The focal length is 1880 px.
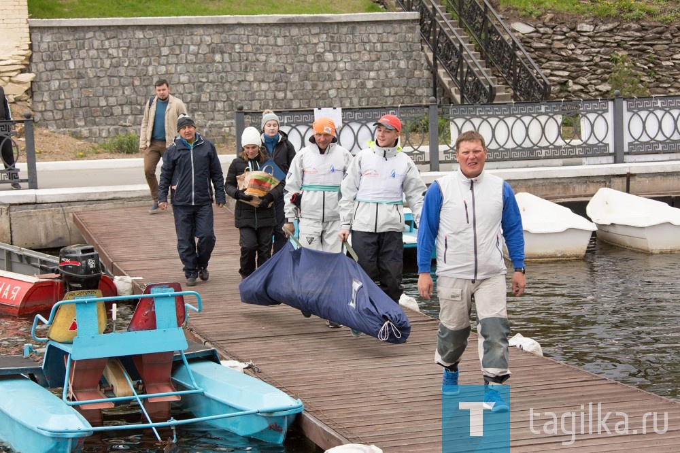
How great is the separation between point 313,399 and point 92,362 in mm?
1498

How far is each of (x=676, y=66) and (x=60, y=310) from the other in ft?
131

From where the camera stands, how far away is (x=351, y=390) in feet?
40.9

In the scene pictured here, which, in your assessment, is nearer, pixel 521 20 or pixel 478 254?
pixel 478 254

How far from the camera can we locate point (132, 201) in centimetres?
2914

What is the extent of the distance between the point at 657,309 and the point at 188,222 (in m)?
4.98

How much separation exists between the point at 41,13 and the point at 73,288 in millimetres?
30549

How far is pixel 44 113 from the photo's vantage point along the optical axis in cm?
4497

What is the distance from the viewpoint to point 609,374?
1510 centimetres

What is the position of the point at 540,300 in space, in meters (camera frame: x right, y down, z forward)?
(2.23, 0.83, 20.91)

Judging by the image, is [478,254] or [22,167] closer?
[478,254]

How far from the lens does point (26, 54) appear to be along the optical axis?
147ft

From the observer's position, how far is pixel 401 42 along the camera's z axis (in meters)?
49.8

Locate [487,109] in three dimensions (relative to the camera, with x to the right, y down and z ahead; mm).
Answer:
(2357, -1870, 29984)

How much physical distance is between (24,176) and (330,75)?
1730 centimetres

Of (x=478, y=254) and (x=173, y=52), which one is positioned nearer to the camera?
(x=478, y=254)

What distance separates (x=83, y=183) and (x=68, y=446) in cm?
2026

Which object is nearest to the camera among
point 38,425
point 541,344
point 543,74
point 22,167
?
point 38,425

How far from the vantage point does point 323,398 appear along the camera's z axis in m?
12.2

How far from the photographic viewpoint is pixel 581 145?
30859 mm

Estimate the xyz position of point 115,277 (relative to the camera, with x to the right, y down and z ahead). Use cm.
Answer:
(-253, 57, 2120)

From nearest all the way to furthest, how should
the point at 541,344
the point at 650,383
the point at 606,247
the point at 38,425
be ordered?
1. the point at 38,425
2. the point at 650,383
3. the point at 541,344
4. the point at 606,247

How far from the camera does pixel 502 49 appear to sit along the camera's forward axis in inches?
1836
